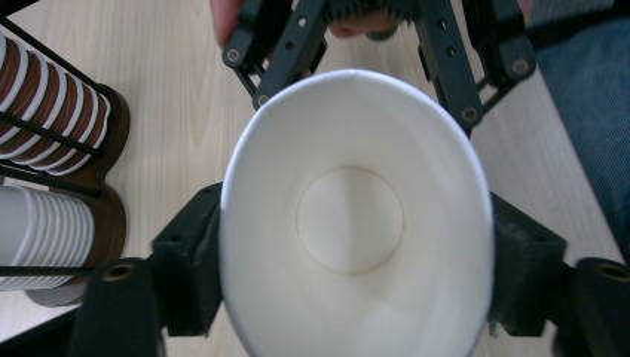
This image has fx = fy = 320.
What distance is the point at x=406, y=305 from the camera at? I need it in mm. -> I'd estimate 89 mm.
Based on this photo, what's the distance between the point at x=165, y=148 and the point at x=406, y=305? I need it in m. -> It comes to 0.254 m.
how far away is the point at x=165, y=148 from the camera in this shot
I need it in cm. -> It's about 28.1 cm away.
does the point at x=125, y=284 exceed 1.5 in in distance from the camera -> yes
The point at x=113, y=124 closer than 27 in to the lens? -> yes
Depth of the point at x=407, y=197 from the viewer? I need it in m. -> Estimated at 0.100 m.
